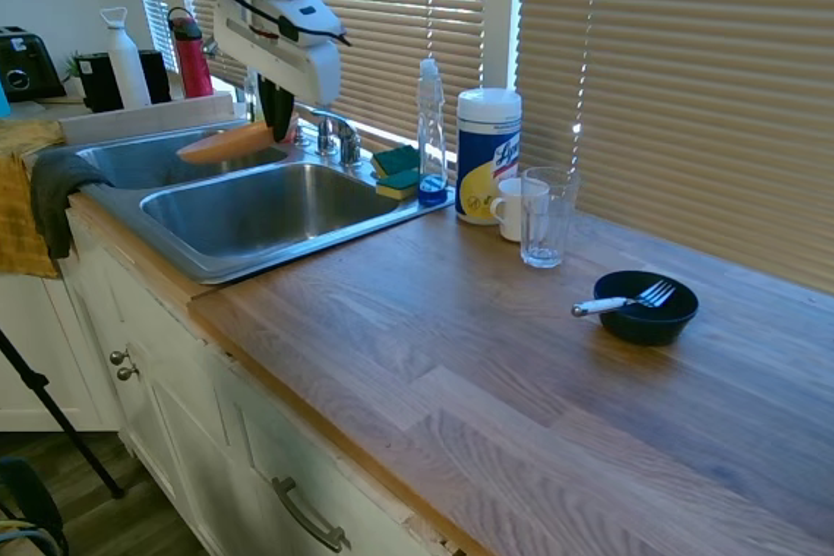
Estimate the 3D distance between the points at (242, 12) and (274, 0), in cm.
5.4
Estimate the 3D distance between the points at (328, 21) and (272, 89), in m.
0.138
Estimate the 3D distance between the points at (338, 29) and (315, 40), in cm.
4.0
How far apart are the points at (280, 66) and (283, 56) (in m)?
0.014
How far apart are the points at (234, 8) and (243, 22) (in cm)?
2.0
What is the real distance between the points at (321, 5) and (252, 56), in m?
0.124
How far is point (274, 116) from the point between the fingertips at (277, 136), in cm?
4.1
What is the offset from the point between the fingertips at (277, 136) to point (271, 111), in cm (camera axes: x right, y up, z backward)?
0.2, 2.4, 3.6
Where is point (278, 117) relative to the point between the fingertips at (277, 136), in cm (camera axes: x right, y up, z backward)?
1.4, 1.5, 4.0
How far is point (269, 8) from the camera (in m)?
0.673
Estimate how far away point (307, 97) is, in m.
0.741
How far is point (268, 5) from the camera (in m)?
0.672
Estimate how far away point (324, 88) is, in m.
0.722
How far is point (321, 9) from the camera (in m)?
0.701
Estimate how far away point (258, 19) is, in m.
0.689
